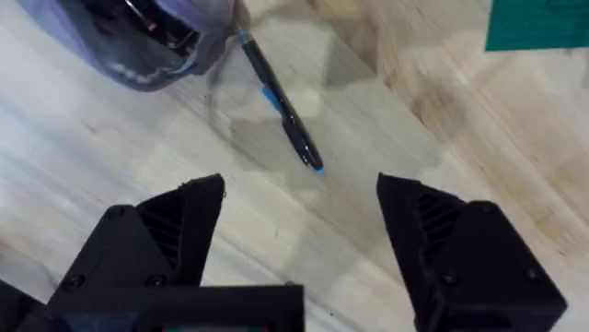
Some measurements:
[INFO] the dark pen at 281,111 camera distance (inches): 11.6
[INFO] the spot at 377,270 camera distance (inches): 14.7
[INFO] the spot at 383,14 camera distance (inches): 10.6
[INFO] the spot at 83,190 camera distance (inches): 13.3
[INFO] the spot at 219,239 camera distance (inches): 14.1
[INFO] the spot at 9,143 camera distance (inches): 12.5
